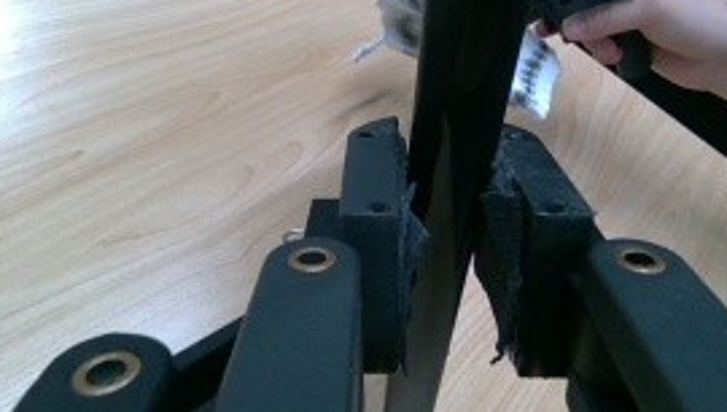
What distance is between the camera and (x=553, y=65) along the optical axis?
401 millimetres

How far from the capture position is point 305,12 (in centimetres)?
48.6

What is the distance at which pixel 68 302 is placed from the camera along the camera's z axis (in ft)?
0.908

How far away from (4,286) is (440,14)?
0.268 m

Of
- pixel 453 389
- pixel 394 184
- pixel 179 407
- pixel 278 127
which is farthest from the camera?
pixel 278 127

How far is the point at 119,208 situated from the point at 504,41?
28.2 centimetres

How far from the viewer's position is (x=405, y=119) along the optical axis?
44.0cm

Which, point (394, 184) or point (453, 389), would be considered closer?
point (394, 184)

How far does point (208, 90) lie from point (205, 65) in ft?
0.083

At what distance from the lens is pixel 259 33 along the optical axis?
44.8 centimetres

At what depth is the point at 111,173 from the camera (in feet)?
1.074

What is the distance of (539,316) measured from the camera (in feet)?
0.273

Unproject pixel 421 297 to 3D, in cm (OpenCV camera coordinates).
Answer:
(1.0, 1.6, 10.4)

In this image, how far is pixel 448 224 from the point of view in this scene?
94 millimetres

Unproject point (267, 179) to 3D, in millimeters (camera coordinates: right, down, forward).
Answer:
(-58, -17, 361)

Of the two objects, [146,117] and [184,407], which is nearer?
[184,407]

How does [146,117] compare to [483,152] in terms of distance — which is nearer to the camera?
[483,152]

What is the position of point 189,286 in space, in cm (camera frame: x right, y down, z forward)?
(-8.7, 4.0, 30.1)

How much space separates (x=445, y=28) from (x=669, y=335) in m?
0.046

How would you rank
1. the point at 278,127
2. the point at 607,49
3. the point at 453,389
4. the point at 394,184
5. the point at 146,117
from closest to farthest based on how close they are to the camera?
the point at 394,184 < the point at 453,389 < the point at 146,117 < the point at 278,127 < the point at 607,49

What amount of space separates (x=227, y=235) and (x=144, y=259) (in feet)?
0.149

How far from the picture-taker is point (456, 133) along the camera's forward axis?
0.280ft
